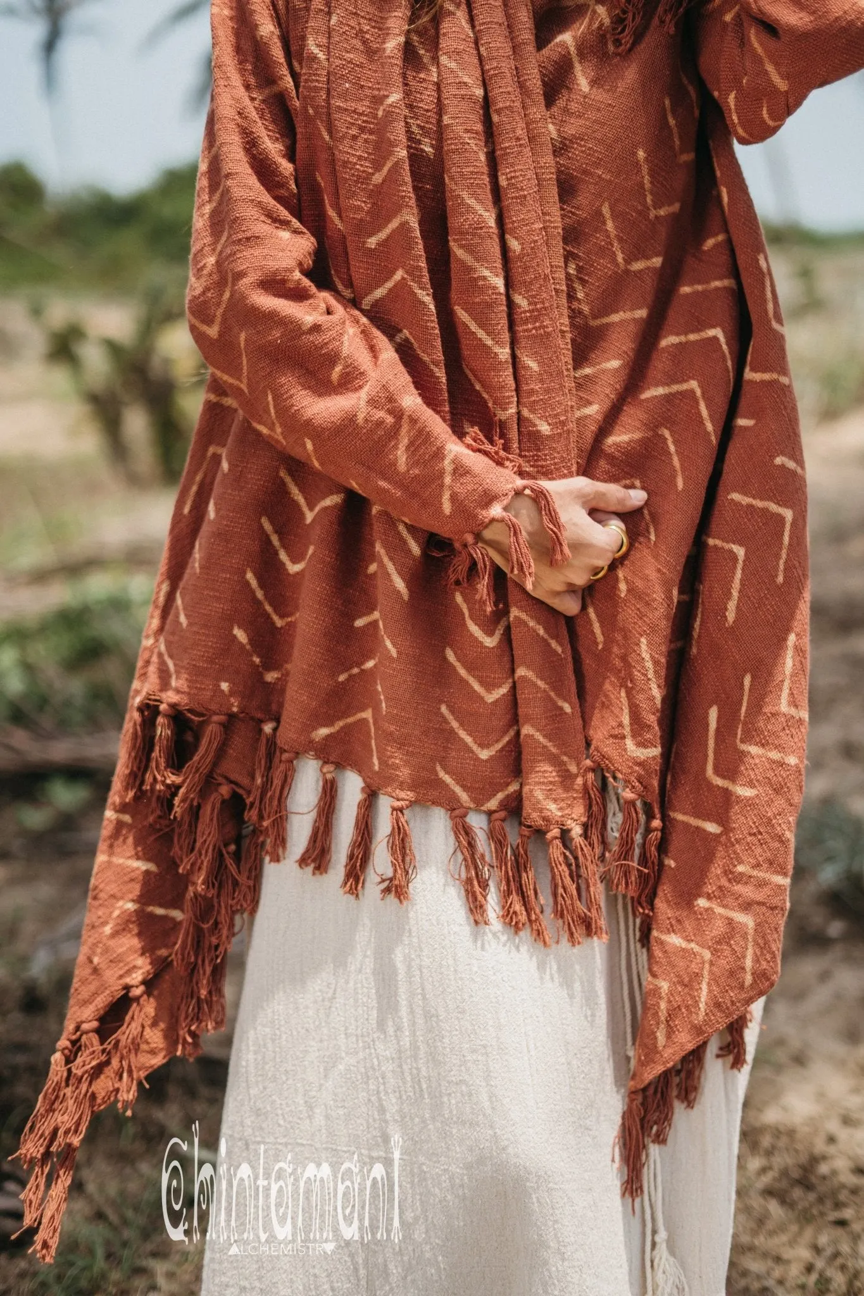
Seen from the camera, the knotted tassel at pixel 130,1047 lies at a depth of 1.004 m.
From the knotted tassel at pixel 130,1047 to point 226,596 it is 0.322 m.
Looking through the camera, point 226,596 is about 0.972 m away.
